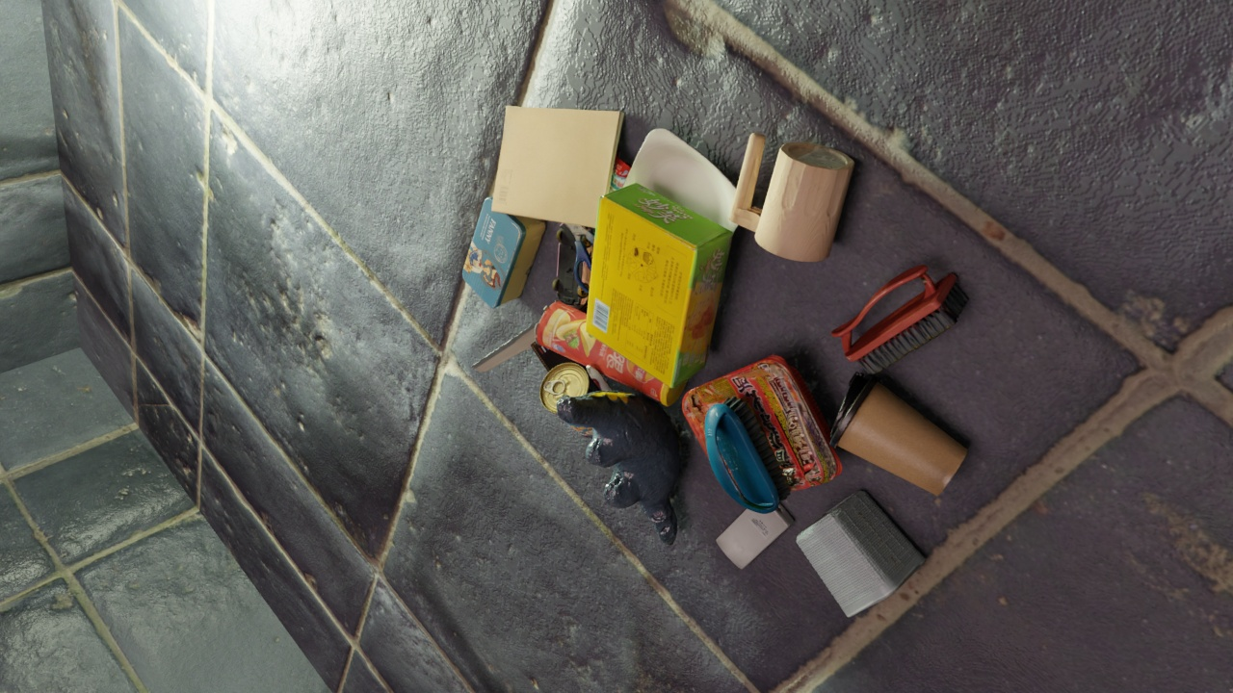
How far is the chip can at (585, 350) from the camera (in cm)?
121.0
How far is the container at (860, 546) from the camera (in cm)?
106.0
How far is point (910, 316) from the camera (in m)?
0.901
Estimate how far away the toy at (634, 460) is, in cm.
121.5
